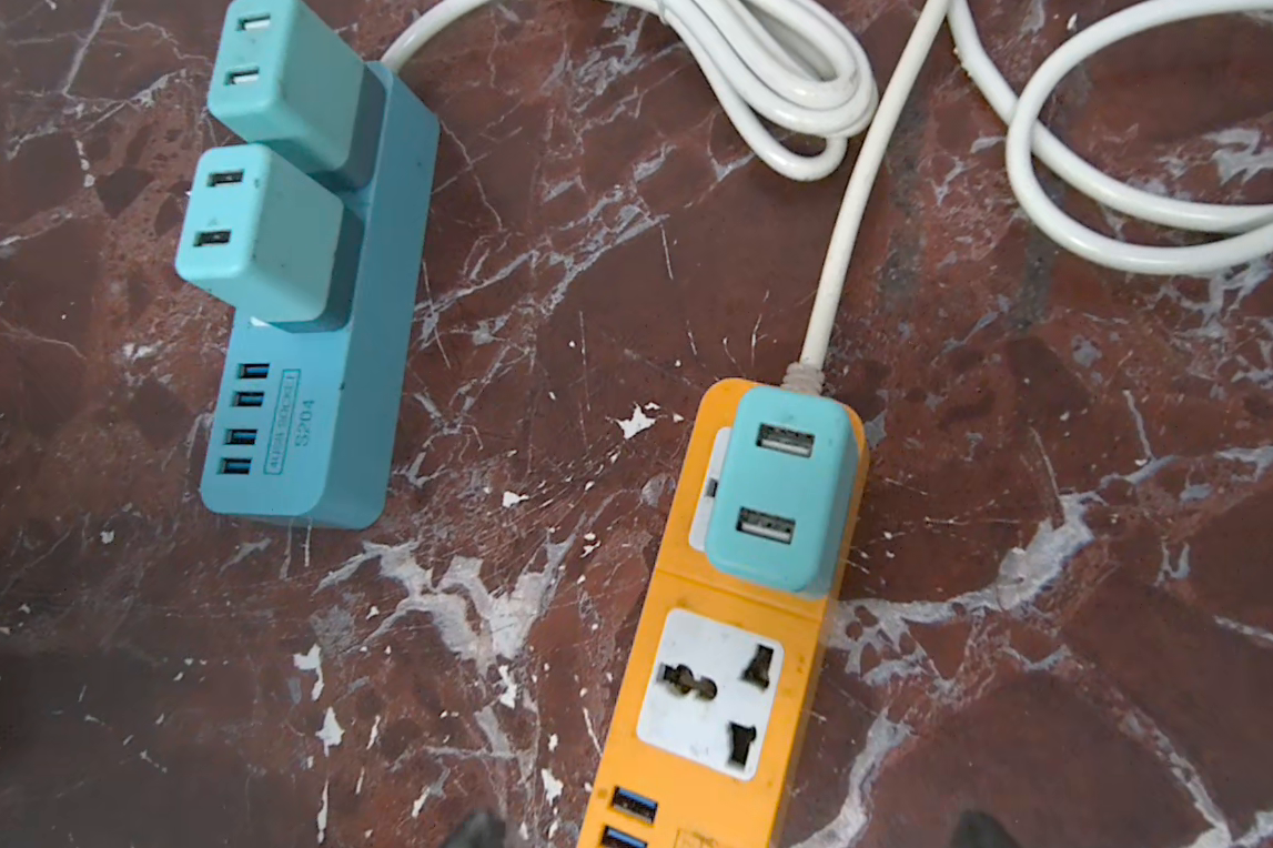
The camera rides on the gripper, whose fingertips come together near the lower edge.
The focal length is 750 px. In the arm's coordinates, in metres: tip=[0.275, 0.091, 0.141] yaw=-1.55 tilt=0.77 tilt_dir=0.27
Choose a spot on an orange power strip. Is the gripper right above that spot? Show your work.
Orange power strip: at (706, 729)
Spot straight below the gripper: (827, 736)
Error right in the image ≈ -0.029 m
Error up in the image ≈ 0.003 m
Image right, in the arm's axes = (cos(yaw), sin(yaw)) = (cos(-1.55), sin(-1.55)) = (0.021, -1.000)
Image up, in the arm's axes = (-sin(yaw), cos(yaw)) = (1.000, 0.021)
Move = error right · image right + error up · image up = -0.029 · (0.021, -1.000) + 0.003 · (1.000, 0.021) = (0.002, 0.029) m
New position = tip + move = (0.275, 0.091) + (0.002, 0.029) = (0.277, 0.120) m
Distance to move = √(0.002² + 0.029²) = 0.029 m
Lined up (within 0.02 m)? 0.029 ≥ 0.02, so no
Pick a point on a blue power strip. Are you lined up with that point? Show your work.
Blue power strip: at (342, 414)
Spot straight below the gripper: (827, 736)
Error right in the image ≈ -0.156 m
Error up in the image ≈ 0.091 m
Image right, in the arm's axes = (cos(yaw), sin(yaw)) = (cos(-1.55), sin(-1.55)) = (0.021, -1.000)
Image up, in the arm's axes = (-sin(yaw), cos(yaw)) = (1.000, 0.021)
Move = error right · image right + error up · image up = -0.156 · (0.021, -1.000) + 0.091 · (1.000, 0.021) = (0.088, 0.158) m
New position = tip + move = (0.275, 0.091) + (0.088, 0.158) = (0.363, 0.249) m
Distance to move = √(0.088² + 0.158²) = 0.181 m
Lined up (within 0.02 m)? 0.181 ≥ 0.02, so no
